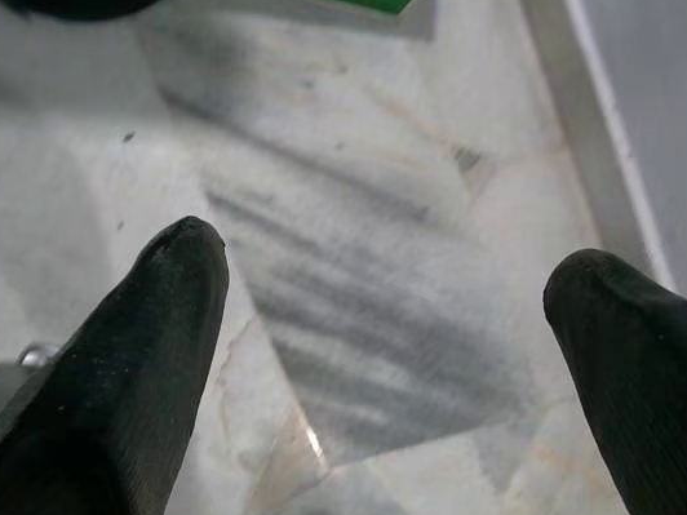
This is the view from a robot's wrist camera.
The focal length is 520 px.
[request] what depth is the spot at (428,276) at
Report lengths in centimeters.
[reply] Depth: 68.1 centimeters.
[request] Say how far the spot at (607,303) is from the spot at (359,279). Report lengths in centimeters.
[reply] They're about 58.0 centimeters apart.
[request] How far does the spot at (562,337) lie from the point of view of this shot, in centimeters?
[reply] Maybe 9.6 centimeters.
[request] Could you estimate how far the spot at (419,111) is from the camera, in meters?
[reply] I'd say 0.687 meters.
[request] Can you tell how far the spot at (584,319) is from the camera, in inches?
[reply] I'd say 3.4 inches.
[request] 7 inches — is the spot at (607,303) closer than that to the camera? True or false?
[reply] true
